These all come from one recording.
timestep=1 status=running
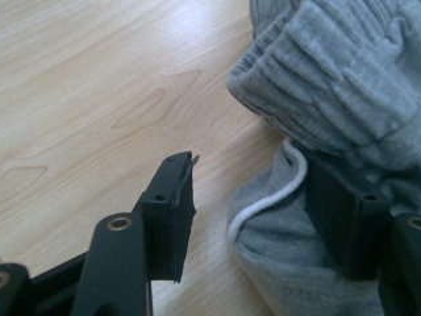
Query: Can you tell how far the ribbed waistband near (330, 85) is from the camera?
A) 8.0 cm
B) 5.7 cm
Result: A
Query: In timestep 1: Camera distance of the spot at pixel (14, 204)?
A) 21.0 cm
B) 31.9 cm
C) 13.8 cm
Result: C
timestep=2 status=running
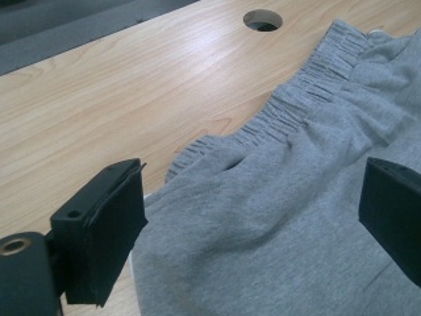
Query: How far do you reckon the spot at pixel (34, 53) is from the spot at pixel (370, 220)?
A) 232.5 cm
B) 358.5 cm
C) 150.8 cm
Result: C
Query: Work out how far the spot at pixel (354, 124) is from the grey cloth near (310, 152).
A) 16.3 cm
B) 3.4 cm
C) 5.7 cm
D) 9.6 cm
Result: C
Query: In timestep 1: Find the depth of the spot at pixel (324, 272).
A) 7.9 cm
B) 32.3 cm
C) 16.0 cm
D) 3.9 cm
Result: A
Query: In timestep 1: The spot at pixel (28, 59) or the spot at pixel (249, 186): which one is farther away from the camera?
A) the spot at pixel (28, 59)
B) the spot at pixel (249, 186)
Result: A
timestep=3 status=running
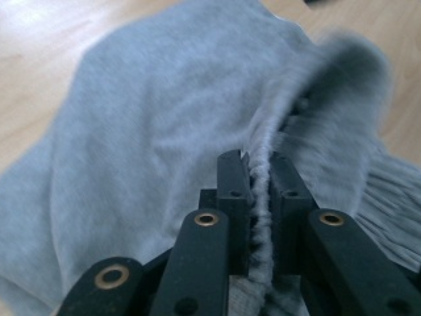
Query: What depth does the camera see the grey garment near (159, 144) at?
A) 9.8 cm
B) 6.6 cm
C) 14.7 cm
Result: C
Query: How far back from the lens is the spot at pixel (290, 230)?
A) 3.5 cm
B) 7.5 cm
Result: B
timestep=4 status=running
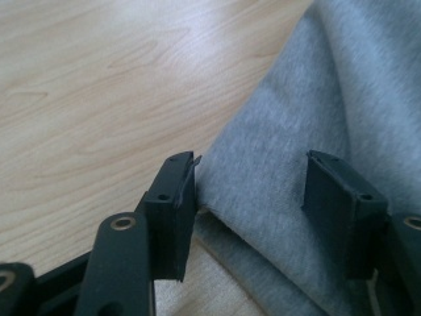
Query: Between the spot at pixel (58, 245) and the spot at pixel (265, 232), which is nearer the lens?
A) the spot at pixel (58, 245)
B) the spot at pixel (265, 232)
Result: B
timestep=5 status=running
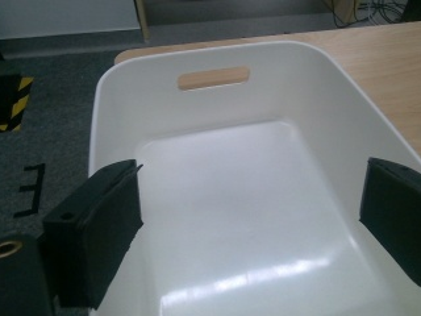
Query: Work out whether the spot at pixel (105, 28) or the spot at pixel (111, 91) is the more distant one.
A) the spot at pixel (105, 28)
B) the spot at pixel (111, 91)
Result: A
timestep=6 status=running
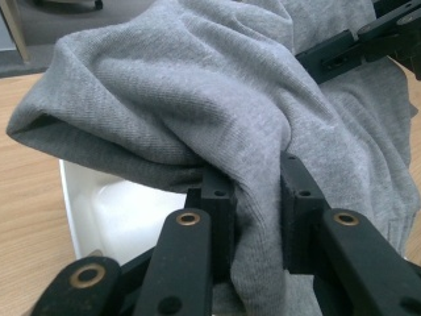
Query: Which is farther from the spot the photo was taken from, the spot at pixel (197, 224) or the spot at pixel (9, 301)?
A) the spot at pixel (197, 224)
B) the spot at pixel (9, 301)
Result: B
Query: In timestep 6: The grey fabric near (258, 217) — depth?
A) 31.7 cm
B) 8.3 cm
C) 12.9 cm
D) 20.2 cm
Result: B
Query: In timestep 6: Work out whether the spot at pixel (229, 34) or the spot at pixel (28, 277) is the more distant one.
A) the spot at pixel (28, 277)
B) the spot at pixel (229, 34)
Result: A
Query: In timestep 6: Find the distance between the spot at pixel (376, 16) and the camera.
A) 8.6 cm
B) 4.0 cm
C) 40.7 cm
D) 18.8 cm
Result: D
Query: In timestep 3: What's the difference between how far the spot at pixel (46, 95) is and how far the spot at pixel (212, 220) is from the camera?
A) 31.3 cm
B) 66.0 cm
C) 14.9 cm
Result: C
